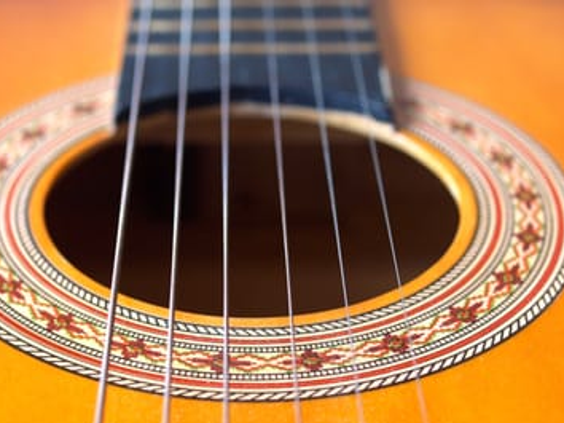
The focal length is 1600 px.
I'm curious how long the dark interior of sound hole at 252,219 is. Answer in millimeters. Tell me briefly.
Answer:
Maybe 88 millimetres.
How much does the fret wire at 255,48 measure along its longest side, in millimeters? Tell me briefly.
Answer:
Roughly 56 millimetres.
